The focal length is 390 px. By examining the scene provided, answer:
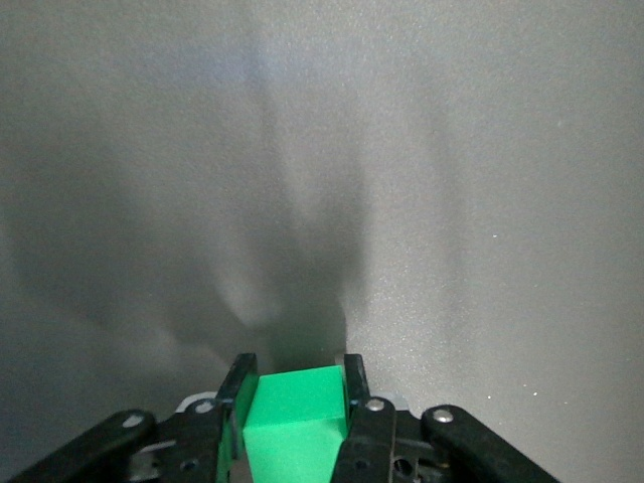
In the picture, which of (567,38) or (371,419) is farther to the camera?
(567,38)

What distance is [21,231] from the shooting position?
0.480ft

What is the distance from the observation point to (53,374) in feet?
0.529

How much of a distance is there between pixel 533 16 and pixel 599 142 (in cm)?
5.6

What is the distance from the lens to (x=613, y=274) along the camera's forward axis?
0.561ft

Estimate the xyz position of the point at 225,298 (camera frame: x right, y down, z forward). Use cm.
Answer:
(-4.1, 2.1, 15.9)

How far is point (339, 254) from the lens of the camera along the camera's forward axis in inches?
6.25

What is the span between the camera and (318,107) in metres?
0.145

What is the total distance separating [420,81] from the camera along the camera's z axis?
0.477 feet

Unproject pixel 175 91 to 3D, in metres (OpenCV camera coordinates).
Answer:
(-0.054, -0.056, 0.139)

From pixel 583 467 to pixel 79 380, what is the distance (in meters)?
0.242

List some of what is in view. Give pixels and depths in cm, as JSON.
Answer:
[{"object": "green cube", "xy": [293, 424], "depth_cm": 12.3}]

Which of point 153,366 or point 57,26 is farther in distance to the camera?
point 153,366

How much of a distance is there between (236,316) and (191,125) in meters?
0.077

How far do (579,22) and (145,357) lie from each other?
21.5 centimetres

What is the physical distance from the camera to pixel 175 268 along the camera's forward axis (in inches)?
6.09

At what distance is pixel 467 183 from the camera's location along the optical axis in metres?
0.156
